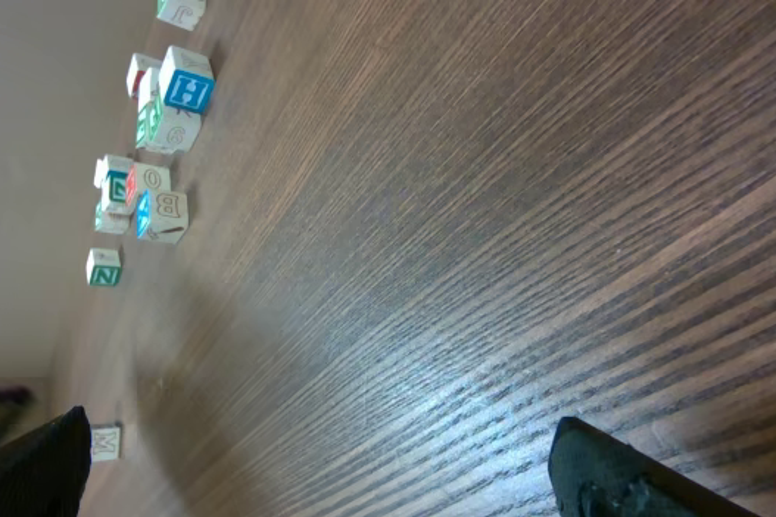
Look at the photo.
Does a leftward nudge carry the horse cube at x=159, y=215 toward the centre or away from the centre of the image?
a. toward the centre
b. away from the centre
Answer: b
Viewing this photo on a small screen that starts at the top and scrolls down, which of the blue-faced cube at x=186, y=75 or the horse cube at x=159, y=215 comes into view last?
a. the blue-faced cube
b. the horse cube
Answer: b
Which is nearer to bumping into the bottom border of the picture: the horse cube at x=159, y=215 or the blue-faced cube at x=186, y=75?
a. the blue-faced cube
b. the horse cube
Answer: b
Suppose two copies of the horse cube at x=159, y=215 slid sideways at the same speed in opposite directions. Which way, right or left, is the one that exits the photo first going?
a. right
b. left
Answer: b
